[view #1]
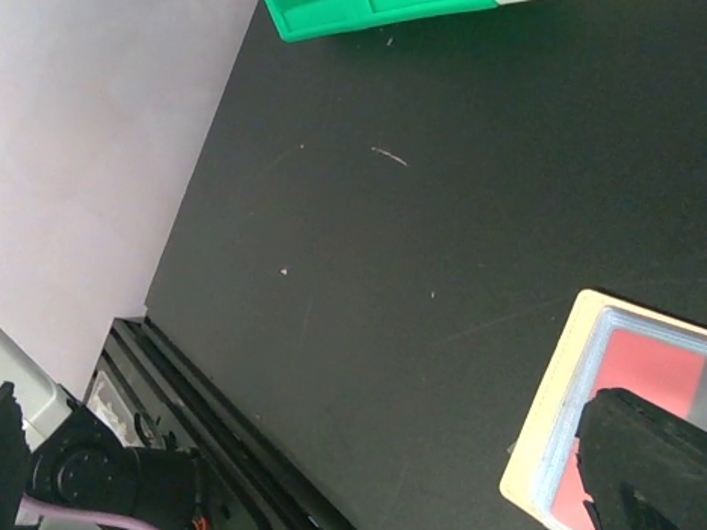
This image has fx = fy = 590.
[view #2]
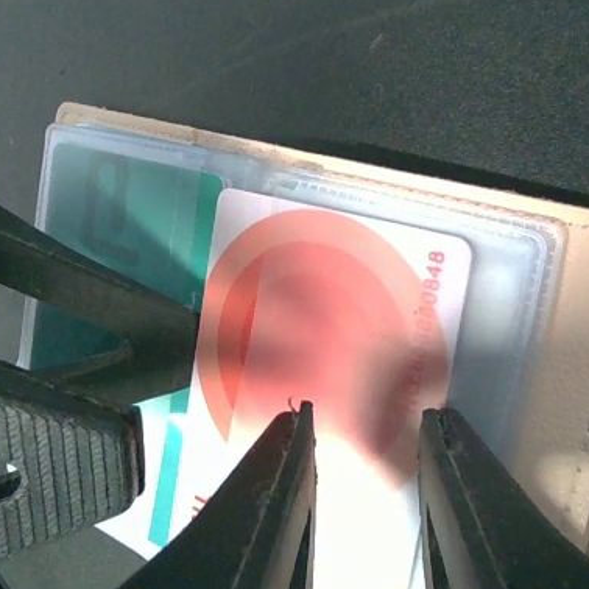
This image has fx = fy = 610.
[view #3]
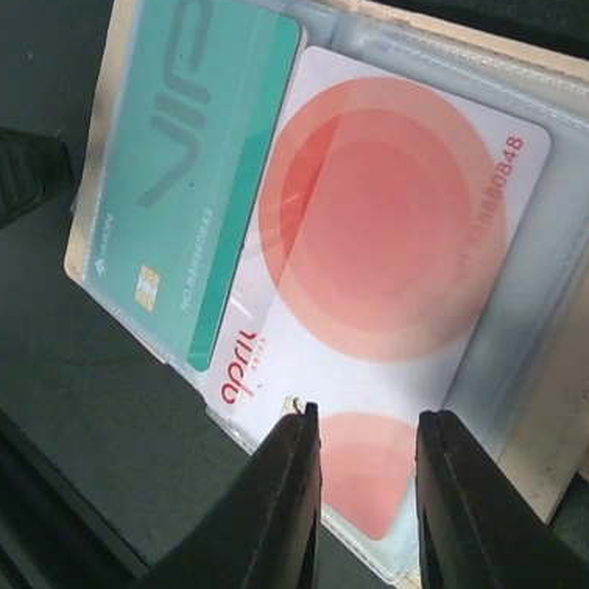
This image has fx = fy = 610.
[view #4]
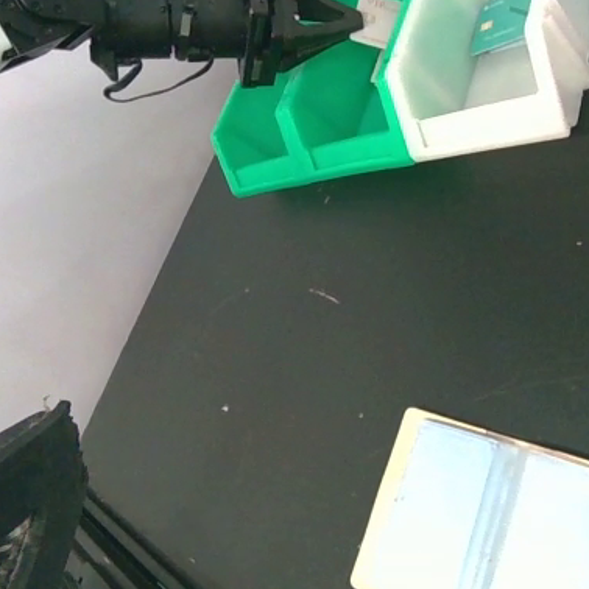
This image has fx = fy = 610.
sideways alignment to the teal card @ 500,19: Right: 10.7 cm.
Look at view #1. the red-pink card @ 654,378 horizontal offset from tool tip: Right: 14.4 cm.
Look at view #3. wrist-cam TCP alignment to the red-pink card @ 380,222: Right: 0.2 cm / up: 2.3 cm.
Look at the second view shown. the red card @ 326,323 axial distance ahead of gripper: 1.7 cm.
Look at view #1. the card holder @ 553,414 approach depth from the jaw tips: 13.1 cm.
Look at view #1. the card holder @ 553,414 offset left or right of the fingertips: Right: 11.6 cm.
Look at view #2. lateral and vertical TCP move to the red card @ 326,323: Left: 0.7 cm / up: 1.1 cm.
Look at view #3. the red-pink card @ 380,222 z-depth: 11.5 cm.
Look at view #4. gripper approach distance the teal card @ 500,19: 43.1 cm.
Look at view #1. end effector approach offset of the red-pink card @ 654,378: 11.4 cm.
